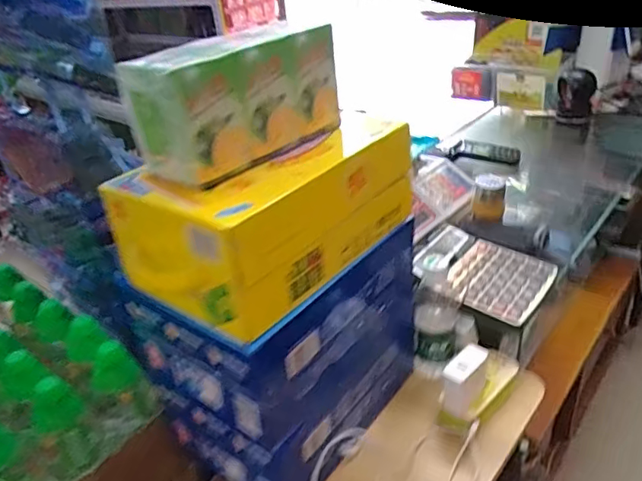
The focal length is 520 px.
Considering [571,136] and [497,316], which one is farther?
[571,136]

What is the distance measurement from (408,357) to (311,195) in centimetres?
35.6

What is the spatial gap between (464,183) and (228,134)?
627 millimetres

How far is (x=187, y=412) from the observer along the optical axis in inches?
24.58

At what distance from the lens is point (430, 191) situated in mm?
933

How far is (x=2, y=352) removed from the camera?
2.069ft

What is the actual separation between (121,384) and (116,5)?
199.7cm

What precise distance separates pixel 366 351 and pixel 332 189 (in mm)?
224

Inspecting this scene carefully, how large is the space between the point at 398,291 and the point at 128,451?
38.7cm

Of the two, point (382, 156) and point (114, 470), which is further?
point (114, 470)

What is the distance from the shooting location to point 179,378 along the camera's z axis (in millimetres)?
577

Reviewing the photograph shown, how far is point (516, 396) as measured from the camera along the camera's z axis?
0.685 m

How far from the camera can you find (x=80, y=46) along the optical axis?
57.0 cm

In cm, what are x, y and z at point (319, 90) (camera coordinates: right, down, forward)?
(-0.2, -14.9, 52.3)

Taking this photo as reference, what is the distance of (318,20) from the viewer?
2213 millimetres

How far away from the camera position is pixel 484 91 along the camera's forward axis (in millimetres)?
1482

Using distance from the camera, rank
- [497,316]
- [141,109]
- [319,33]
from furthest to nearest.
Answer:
[497,316]
[319,33]
[141,109]

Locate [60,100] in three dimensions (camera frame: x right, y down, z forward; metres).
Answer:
(-0.279, -0.150, 0.560)

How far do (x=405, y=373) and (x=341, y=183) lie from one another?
357 mm

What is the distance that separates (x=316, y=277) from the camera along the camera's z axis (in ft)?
1.647

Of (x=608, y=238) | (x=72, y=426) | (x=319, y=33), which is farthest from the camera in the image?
(x=608, y=238)

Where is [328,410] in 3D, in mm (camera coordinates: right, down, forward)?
(8, 188, 581)
